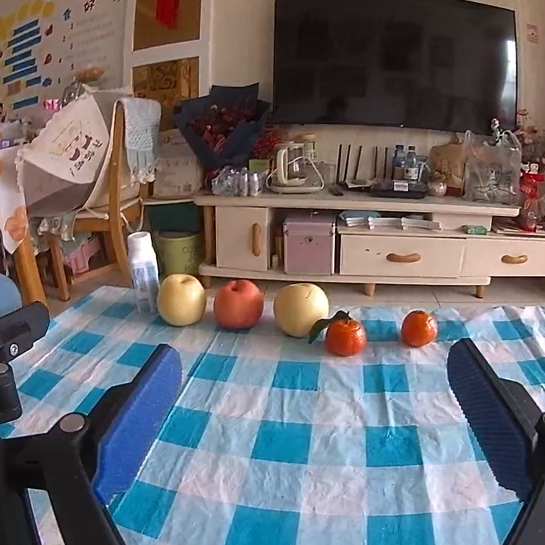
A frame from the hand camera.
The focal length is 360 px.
Question: If this photo were rotated a quarter turn anticlockwise, which part would the white bottle at 142,263 end up in, bottom or top?
Answer: Bottom

Question: Suppose the white bottle at 142,263 and the yellowish fruit at 300,305 trade spots. Would the white bottle at 142,263 then be the one farther left in the image?
Answer: No

